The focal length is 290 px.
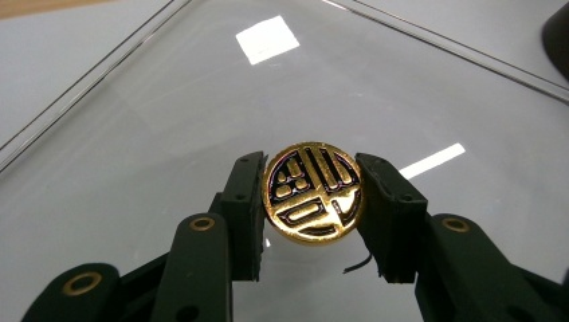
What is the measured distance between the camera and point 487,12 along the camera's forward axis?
9.54 inches

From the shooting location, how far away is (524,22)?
0.798 ft

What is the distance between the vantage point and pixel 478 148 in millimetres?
197

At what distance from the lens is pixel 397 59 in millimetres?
221

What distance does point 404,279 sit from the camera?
80mm

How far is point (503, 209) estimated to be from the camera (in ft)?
0.597

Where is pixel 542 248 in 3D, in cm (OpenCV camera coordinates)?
(15.5, 5.3, 17.4)

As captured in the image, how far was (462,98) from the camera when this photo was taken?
21.2cm

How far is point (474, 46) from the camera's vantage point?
0.741 feet

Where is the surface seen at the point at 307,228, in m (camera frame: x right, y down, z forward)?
(0.007, 0.020, 0.085)

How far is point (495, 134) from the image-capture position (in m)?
0.203
